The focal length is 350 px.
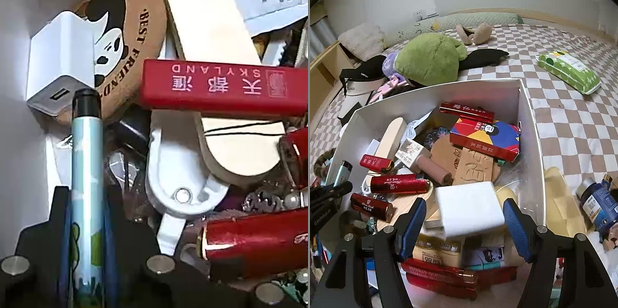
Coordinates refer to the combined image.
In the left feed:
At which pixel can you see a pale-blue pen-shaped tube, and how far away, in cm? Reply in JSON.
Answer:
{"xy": [86, 208], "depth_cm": 10.0}

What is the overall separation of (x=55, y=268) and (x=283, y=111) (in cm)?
10.1

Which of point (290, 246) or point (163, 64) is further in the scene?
point (163, 64)

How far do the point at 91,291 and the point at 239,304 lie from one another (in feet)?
0.14

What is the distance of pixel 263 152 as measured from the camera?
5.29 inches

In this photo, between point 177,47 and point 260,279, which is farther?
point 177,47

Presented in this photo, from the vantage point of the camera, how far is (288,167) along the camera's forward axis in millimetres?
128

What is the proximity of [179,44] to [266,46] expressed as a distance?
0.182 feet

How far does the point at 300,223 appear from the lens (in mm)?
116

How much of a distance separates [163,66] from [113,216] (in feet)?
0.21

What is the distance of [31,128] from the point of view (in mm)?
181

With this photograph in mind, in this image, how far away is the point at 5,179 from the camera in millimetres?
133

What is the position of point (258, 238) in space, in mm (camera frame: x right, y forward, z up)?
(36, 113, -29)

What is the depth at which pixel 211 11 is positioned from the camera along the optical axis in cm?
15.8

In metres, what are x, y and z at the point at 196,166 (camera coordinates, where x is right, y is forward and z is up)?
(0.018, 0.147, -0.005)

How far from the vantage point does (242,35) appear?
0.15 m

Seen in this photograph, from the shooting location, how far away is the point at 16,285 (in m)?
0.07

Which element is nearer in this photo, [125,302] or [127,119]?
[125,302]
